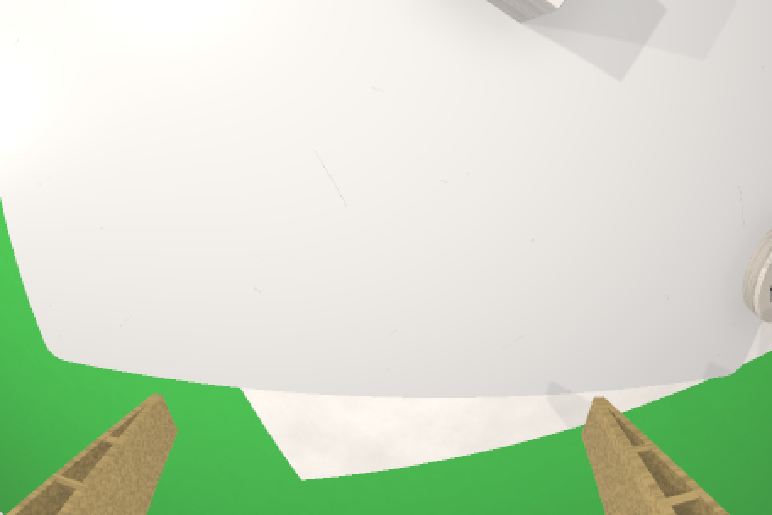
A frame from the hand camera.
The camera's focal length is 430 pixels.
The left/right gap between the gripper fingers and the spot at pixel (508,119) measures 7 centimeters to the right.
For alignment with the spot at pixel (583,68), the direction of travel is right.
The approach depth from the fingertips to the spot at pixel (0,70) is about 17 centimeters.
